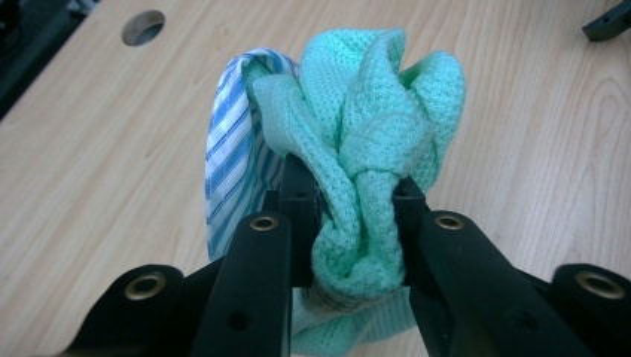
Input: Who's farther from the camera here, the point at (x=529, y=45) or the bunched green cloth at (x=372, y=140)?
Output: the point at (x=529, y=45)
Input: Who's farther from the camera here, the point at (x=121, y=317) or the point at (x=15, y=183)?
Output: the point at (x=15, y=183)
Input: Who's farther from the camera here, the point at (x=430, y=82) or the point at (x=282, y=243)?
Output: the point at (x=430, y=82)
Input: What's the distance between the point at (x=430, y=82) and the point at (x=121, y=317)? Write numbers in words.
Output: one hundred millimetres
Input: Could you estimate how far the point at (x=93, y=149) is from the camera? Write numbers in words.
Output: two hundred seventy-five millimetres
